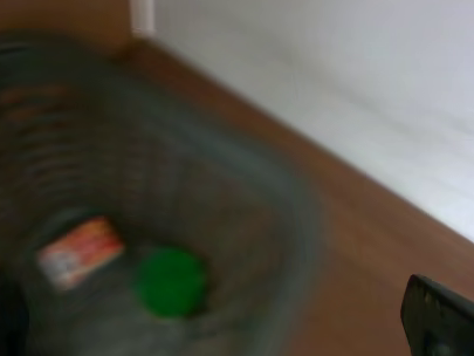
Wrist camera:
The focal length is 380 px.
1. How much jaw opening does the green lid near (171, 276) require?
2.8 inches.
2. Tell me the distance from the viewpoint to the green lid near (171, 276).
15.4 inches.
